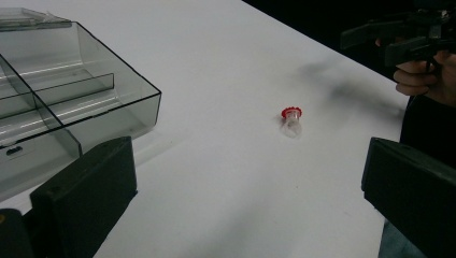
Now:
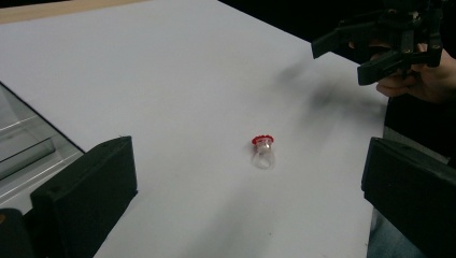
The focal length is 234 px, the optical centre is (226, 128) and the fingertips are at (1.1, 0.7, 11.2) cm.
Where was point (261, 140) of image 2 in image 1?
[291, 111]
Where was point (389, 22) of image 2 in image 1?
[418, 18]
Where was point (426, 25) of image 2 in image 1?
[452, 24]
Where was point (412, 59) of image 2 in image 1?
[439, 45]
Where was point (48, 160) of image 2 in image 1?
[100, 96]
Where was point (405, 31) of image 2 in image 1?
[433, 25]
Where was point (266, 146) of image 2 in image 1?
[295, 117]
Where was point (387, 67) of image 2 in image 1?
[415, 48]
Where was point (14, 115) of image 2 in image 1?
[79, 56]
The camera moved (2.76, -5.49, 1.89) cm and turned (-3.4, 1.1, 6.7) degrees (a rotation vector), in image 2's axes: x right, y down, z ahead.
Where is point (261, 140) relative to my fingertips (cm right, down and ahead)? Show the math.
Match in image 1: (291, 111)
Lens distortion: small
Without the rotation = (291, 111) rotated by (3.4, -1.1, -6.7) degrees = (283, 90)
Parallax in y = 90 - 140 = -50 px
Pixels from centre = 90 - 128 = -38 px
Depth = (focal length · move down - pixels from centre · move ahead) / parallax = (234 · (-5.49) - (-38) · 1.89) / (-50) = (-1284.66 - (-71.82)) / (-50) = -1212.84 / (-50) = 24.3 cm
Right of the camera = (x - centre x) · depth / focal length = (261 - 226) · 24.3 / 234 = 3.6 cm
Down from the camera = (y - centre y) · depth / focal length = (140 - 128) · 24.3 / 234 = 1.2 cm
Offset = (right, down, depth) - fingertips = (3.6, 1.2, 24.3) - (1.1, 0.7, 11.2) = (2.5, 0.5, 13.1) cm
If I closed now, would that point be between the fingertips? no
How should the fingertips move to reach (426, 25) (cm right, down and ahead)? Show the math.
Match in image 1: (452, 24)
Lens distortion: small
Without the rotation = (452, 24) rotated by (3.4, -1.1, -6.7) degrees = (436, -17)
Parallax in y = -17 - 25 = -42 px
Pixels from centre = -17 - 128 = -145 px
Depth = (focal length · move down - pixels from centre · move ahead) / parallax = (234 · (-5.49) - (-145) · 1.89) / (-42) = (-1284.66 - (-274.05)) / (-42) = -1010.61 / (-42) = 24.1 cm
Right of the camera ≈ 20.8 cm
Down from the camera ≈ -10.7 cm
Offset = (right, down, depth) - fingertips = (20.8, -10.7, 24.1) - (1.1, 0.7, 11.2) = (19.7, -11.4, 12.9) cm
If I closed now, would that point be between the fingertips? no
